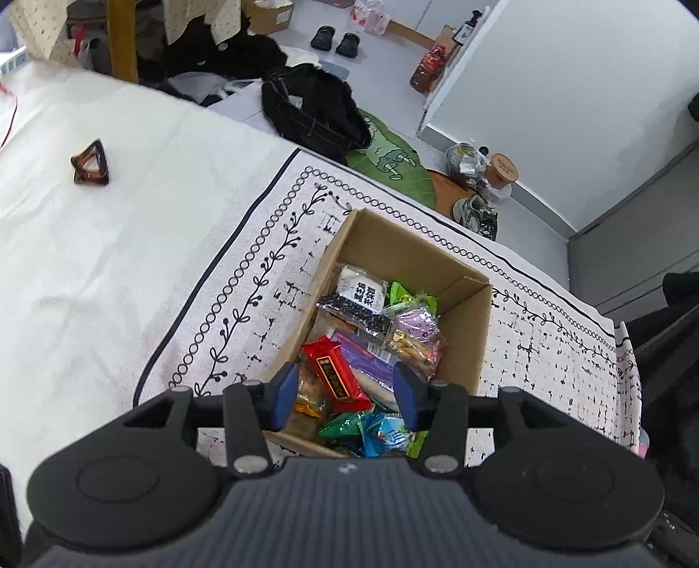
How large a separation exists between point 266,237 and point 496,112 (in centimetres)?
116.2

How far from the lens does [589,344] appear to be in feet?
1.39

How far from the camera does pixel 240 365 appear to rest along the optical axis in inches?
10.93

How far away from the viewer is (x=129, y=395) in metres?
0.23

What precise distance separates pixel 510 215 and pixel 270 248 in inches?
48.48

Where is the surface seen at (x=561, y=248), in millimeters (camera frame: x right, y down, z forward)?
(1028, -202, 1298)

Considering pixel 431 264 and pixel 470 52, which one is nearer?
pixel 431 264

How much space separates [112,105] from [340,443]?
560 millimetres

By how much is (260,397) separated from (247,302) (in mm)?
219

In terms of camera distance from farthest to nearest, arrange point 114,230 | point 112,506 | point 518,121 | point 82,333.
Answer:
1. point 518,121
2. point 114,230
3. point 82,333
4. point 112,506

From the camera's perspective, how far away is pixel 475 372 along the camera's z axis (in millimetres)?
253

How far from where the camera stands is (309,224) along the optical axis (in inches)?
14.34

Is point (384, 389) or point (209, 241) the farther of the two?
point (209, 241)

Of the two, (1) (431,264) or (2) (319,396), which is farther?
(1) (431,264)

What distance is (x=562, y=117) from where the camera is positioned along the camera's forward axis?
908mm

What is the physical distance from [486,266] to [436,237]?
0.264ft

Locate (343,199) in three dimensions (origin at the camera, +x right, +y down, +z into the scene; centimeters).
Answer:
(-0.3, -11.4, 39.3)

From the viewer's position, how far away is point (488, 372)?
0.36m

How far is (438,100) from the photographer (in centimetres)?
111.1

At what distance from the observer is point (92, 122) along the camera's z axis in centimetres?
32.4

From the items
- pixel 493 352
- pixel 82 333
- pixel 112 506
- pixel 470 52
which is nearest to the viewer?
pixel 112 506

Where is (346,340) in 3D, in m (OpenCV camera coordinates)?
(0.000, 0.041, 0.267)

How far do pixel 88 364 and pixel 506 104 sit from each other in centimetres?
139.2
